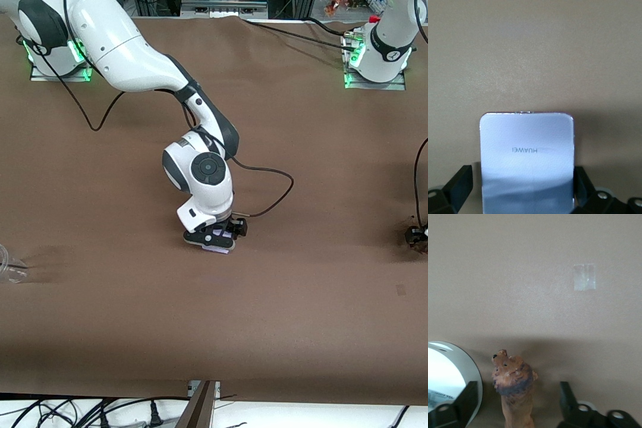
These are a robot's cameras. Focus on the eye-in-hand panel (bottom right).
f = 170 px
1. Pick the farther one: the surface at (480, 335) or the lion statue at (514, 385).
the surface at (480, 335)
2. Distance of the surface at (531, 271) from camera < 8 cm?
no
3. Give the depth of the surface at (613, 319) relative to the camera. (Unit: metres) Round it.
0.19 m
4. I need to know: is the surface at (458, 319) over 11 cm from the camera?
yes
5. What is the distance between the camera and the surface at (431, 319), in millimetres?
206 mm
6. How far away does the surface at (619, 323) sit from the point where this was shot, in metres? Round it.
0.19 m
